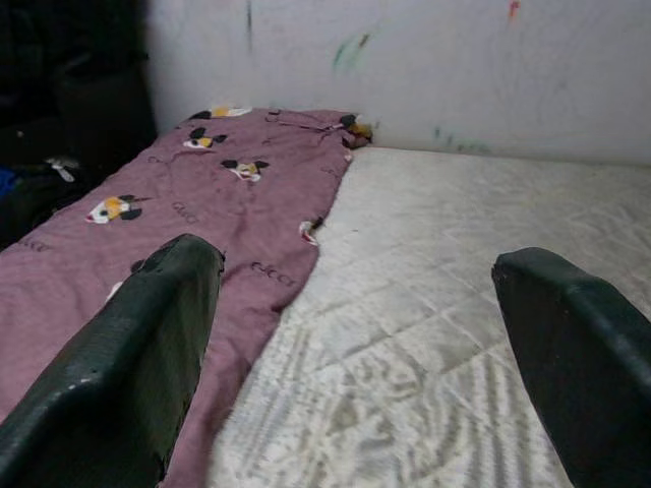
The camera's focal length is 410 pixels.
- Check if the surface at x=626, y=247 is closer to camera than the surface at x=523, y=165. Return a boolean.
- true
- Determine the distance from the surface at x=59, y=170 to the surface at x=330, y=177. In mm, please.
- 814 mm
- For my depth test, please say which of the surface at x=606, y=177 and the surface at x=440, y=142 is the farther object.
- the surface at x=440, y=142
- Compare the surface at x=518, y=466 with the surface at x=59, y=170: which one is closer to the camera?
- the surface at x=518, y=466
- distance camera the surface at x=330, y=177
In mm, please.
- 1067 mm
